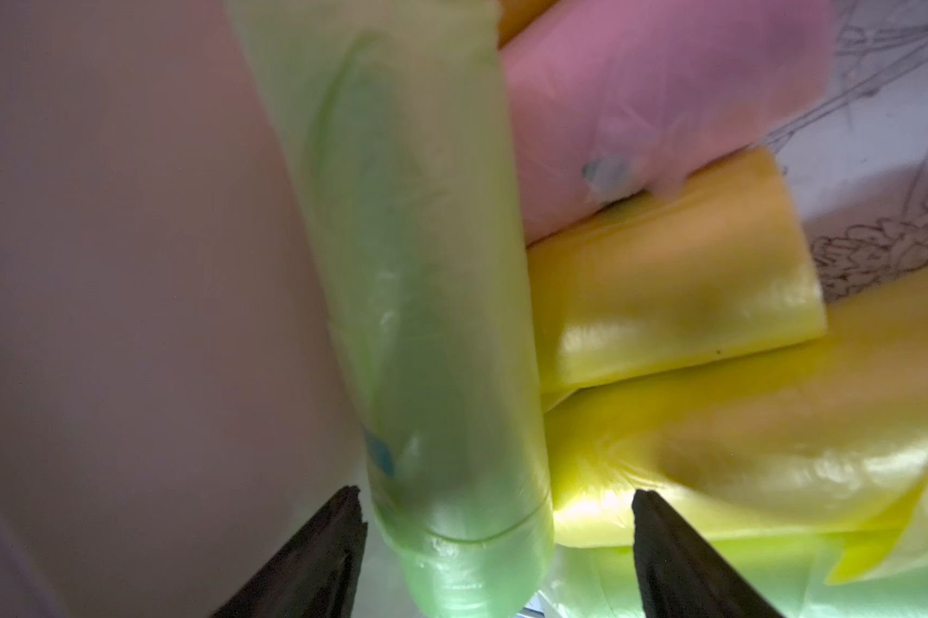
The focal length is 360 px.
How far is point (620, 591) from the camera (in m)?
0.132
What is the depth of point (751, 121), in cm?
7.7
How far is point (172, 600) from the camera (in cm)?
7.8
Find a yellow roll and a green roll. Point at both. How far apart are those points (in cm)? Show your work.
Yellow roll: at (672, 268), depth ≈ 8.8 cm
Green roll: at (425, 301), depth ≈ 7.0 cm
Difference in the image plane ≈ 5.6 cm
Depth difference = 8.8 - 7.0 = 1.8 cm
Distance = √(difference in the image plane² + depth difference²) = √(5.6² + 1.8²) = 5.9 cm
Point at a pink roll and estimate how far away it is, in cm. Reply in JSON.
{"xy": [644, 98], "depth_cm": 7.8}
